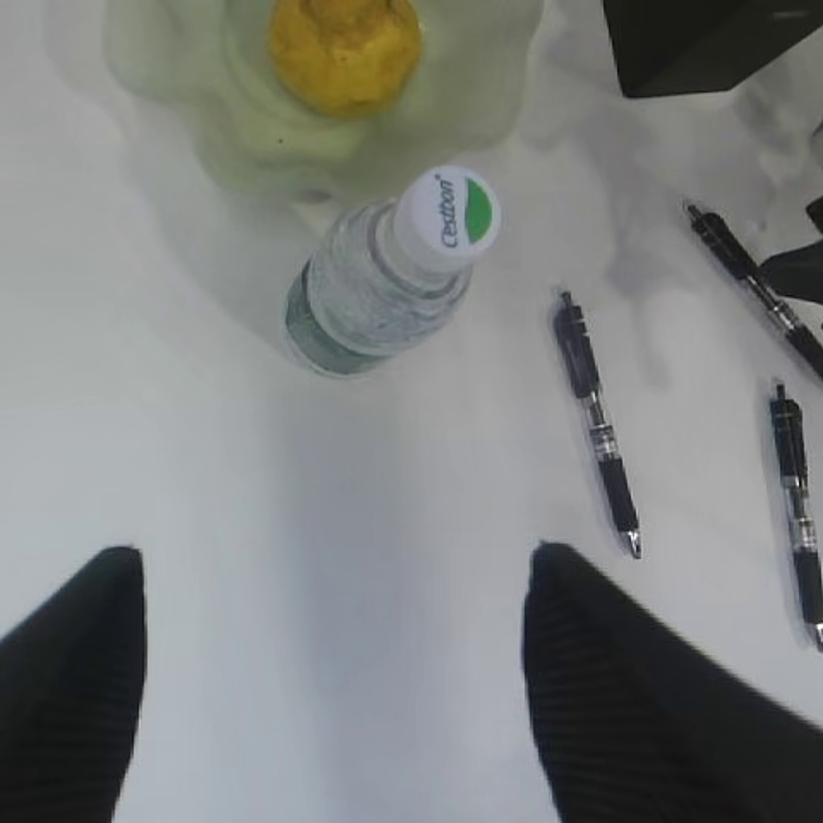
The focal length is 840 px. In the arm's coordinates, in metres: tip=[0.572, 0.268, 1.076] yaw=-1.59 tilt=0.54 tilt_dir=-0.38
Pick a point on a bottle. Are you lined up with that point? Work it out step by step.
Bottle: pixel (390, 283)
Where the gripper would land: (201, 529)
Gap right in the picture ≈ 0.054 m
Gap up in the picture ≈ 0.090 m
Picture right, in the arm's axes = (cos(yaw), sin(yaw)) = (cos(-1.59), sin(-1.59)) = (-0.019, -1.000)
Picture up, in the arm's axes = (-sin(yaw), cos(yaw)) = (1.000, -0.019)
Move = gap right × picture right + gap up × picture up = 0.054 × (-0.019, -1.000) + 0.090 × (1.000, -0.019) = (0.089, -0.056) m
Target = tip + move = (0.572, 0.268) + (0.089, -0.056) = (0.661, 0.212) m
Length of the move = √(0.089² + (-0.056)²) = 0.105 m
Lined up (within 0.02 m)? 0.105 ≥ 0.02, so no
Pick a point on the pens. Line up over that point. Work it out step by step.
Pens: pixel (595, 420)
Where the gripper would land: (201, 529)
Gap right in the picture ≈ 0.209 m
Gap up in the picture ≈ 0.058 m
Picture right, in the arm's axes = (cos(yaw), sin(yaw)) = (cos(-1.59), sin(-1.59)) = (-0.019, -1.000)
Picture up, in the arm's axes = (-sin(yaw), cos(yaw)) = (1.000, -0.019)
Move = gap right × picture right + gap up × picture up = 0.209 × (-0.019, -1.000) + 0.058 × (1.000, -0.019) = (0.054, -0.210) m
Target = tip + move = (0.572, 0.268) + (0.054, -0.210) = (0.626, 0.058) m
Length of the move = √(0.054² + (-0.210)²) = 0.217 m
Already lined up (within 0.02 m)? 0.217 ≥ 0.02, so no
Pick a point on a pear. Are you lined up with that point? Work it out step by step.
Pear: pixel (343, 43)
Where the gripper would land: (201, 529)
Gap right in the picture ≈ 0.056 m
Gap up in the picture ≈ 0.225 m
Picture right, in the arm's axes = (cos(yaw), sin(yaw)) = (cos(-1.59), sin(-1.59)) = (-0.019, -1.000)
Picture up, in the arm's axes = (-sin(yaw), cos(yaw)) = (1.000, -0.019)
Move = gap right × picture right + gap up × picture up = 0.056 × (-0.019, -1.000) + 0.225 × (1.000, -0.019) = (0.224, -0.060) m
Target = tip + move = (0.572, 0.268) + (0.224, -0.060) = (0.796, 0.208) m
Length of the move = √(0.224² + (-0.060)²) = 0.232 m
Lined up (within 0.02 m)? 0.232 ≥ 0.02, so no
